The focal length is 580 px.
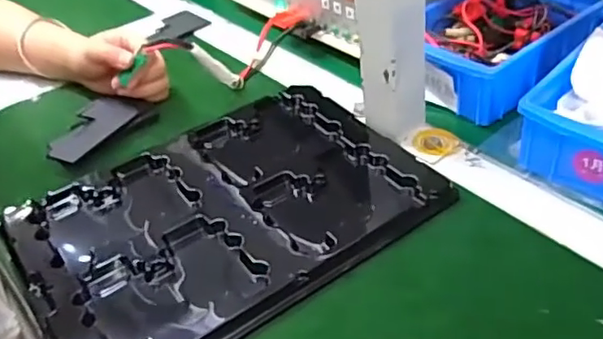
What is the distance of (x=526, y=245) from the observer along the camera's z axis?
15.73 inches

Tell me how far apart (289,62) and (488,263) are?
0.358 metres

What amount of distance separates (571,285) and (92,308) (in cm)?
31.8

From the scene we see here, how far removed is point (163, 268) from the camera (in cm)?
42.5

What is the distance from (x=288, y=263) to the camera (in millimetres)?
401

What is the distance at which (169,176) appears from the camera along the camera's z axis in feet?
1.617

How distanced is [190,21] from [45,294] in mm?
438

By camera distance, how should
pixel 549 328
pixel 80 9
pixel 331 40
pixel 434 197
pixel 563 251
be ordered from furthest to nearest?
pixel 80 9 → pixel 331 40 → pixel 434 197 → pixel 563 251 → pixel 549 328

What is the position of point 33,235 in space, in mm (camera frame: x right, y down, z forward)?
(-196, 50, 457)

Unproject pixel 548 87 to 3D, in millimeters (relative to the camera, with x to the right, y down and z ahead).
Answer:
(199, -67, 455)

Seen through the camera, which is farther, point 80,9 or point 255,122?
point 80,9

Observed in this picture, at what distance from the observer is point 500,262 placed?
0.387 meters

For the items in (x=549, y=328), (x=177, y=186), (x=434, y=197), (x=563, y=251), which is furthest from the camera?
(x=177, y=186)

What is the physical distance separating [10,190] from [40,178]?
25 millimetres

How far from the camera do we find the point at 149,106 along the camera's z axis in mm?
588

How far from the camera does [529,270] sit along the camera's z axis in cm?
38.2

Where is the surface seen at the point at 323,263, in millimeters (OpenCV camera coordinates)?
(16, 65, 401)

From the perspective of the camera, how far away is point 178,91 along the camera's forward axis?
2.026ft

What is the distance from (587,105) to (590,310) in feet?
0.545

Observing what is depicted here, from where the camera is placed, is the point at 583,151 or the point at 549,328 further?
the point at 583,151

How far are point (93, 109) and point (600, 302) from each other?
1.544 ft

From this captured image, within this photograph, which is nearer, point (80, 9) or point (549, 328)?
point (549, 328)

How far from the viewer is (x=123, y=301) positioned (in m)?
0.406
